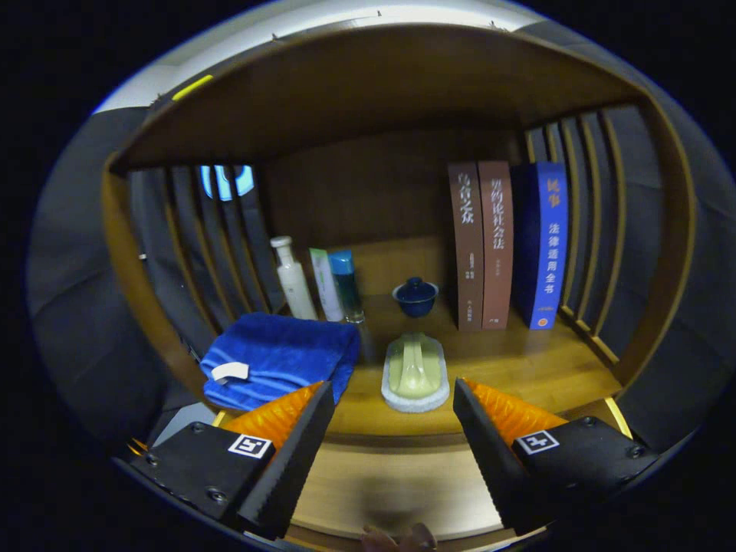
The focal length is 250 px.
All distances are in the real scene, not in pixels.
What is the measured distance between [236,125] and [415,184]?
323mm

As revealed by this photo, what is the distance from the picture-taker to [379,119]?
302 millimetres

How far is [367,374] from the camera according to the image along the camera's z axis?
298 mm

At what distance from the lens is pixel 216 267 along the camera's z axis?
0.334 m

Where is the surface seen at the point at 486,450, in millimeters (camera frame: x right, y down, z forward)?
(43, 77, 65)

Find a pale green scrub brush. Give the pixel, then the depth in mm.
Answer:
(415, 372), 227 mm

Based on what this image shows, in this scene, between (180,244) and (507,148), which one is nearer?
(180,244)

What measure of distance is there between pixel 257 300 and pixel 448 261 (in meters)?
0.371

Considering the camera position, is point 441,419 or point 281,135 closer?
point 441,419

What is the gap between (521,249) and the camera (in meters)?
0.313

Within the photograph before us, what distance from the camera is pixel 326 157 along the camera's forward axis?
42.9 centimetres

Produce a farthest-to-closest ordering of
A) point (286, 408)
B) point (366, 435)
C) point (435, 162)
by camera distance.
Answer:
point (435, 162) > point (366, 435) > point (286, 408)

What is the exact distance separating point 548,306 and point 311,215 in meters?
0.457

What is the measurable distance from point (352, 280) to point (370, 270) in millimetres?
118

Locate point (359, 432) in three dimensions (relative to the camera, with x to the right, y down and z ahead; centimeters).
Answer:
(-1.3, 18.3, 20.9)

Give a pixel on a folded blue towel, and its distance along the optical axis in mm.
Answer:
[277, 356], 266 mm

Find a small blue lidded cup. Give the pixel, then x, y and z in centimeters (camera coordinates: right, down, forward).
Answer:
(415, 296), at (7.7, 3.8, 40.0)

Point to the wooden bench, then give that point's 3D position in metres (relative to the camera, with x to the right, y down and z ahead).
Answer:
(549, 368), at (0.216, 0.127, 0.224)

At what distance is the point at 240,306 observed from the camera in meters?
0.379

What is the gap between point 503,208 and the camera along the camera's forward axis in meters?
0.261

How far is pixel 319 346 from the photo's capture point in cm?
28.1
